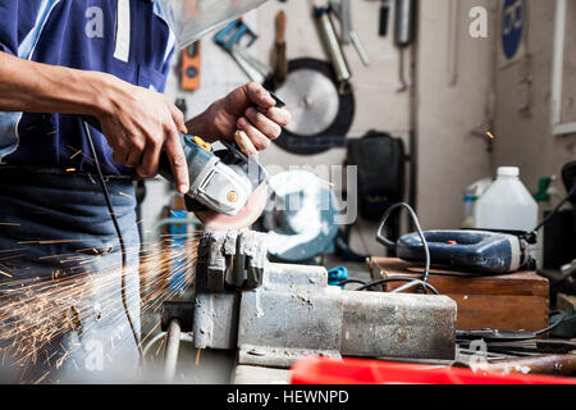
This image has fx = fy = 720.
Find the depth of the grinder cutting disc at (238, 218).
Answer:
105.2 cm
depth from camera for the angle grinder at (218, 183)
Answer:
97.5 cm
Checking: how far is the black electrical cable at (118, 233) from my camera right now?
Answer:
108.9 cm
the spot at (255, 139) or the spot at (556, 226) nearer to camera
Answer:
the spot at (255, 139)
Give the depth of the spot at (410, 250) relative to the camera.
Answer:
109.4 cm
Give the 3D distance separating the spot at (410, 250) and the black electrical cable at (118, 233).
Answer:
44.1 cm
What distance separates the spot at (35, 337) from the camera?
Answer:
105.4 cm
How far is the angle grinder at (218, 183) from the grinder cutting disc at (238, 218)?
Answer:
9.4 cm
